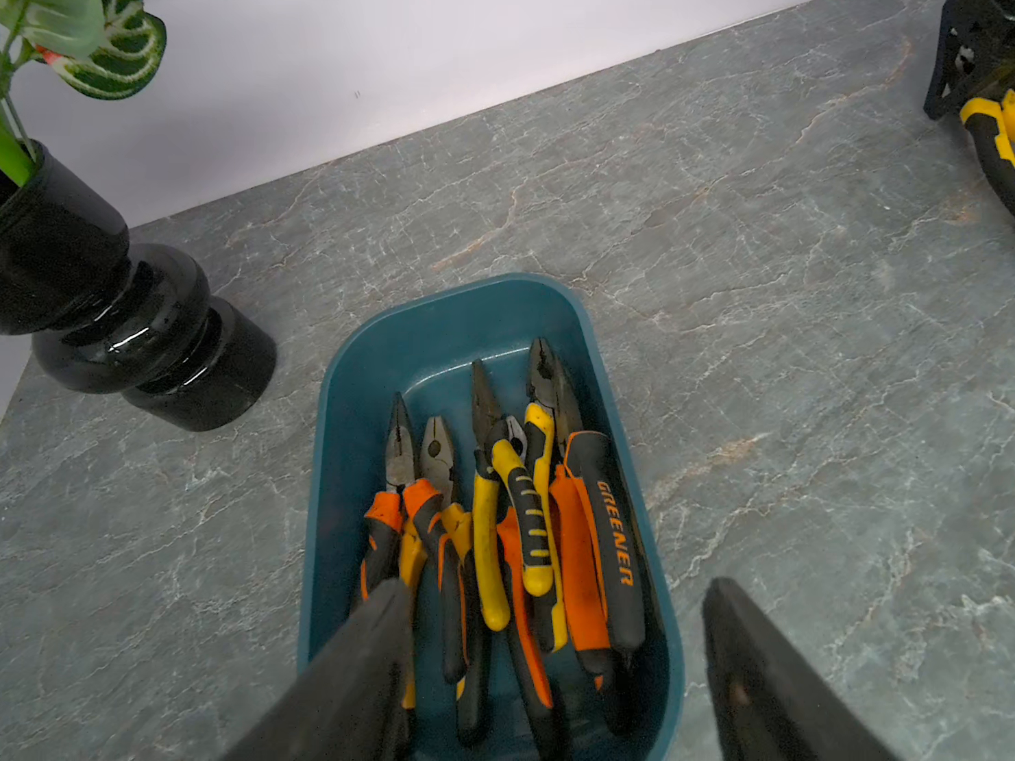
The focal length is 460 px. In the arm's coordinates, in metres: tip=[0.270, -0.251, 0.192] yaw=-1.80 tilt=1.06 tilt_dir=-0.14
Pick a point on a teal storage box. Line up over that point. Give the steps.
Teal storage box: pixel (339, 451)
Spot straight below the gripper: (594, 640)
Gap right in the image ≈ -0.141 m
Gap up in the image ≈ 0.089 m
Image right, in the arm's axes = (cos(yaw), sin(yaw)) = (cos(-1.80), sin(-1.80)) = (-0.227, -0.974)
Image up, in the arm's axes = (-sin(yaw), cos(yaw)) = (0.974, -0.227)
Move = gap right * image right + gap up * image up = -0.141 * (-0.227, -0.974) + 0.089 * (0.974, -0.227) = (0.119, 0.117) m
Goal = tip + move = (0.270, -0.251) + (0.119, 0.117) = (0.389, -0.134) m
Distance to move = sqrt(0.119^2 + 0.117^2) = 0.167 m
Already lined up (within 0.02 m)? 0.167 >= 0.02, so no
